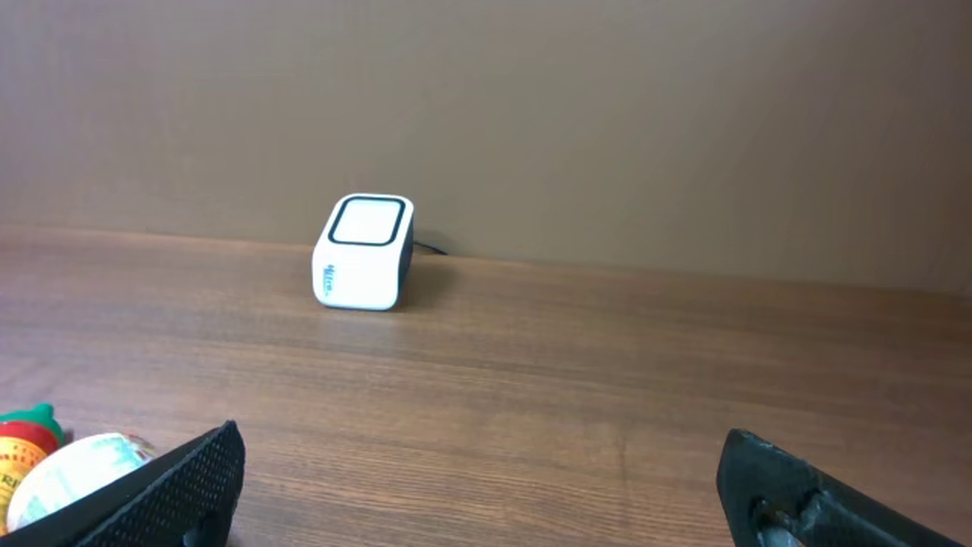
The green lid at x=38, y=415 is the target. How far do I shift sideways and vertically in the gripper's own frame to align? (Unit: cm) You'd move 28.0 cm to the left and 13.9 cm down.
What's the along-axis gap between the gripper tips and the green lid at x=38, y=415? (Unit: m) About 0.168 m along the axis.
